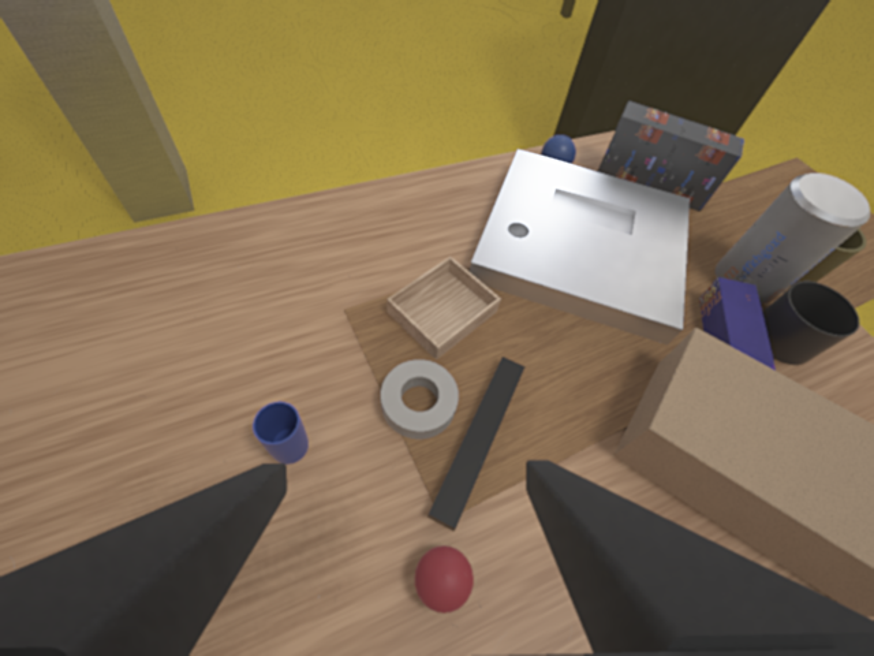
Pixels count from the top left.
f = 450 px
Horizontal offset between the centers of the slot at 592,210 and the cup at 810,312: 23cm
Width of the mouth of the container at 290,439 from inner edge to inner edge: 3cm
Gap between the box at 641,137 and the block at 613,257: 2cm
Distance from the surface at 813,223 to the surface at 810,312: 11cm
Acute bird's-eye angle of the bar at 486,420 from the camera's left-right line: 64°
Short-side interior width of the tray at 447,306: 6cm
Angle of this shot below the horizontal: 57°
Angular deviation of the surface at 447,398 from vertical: 89°
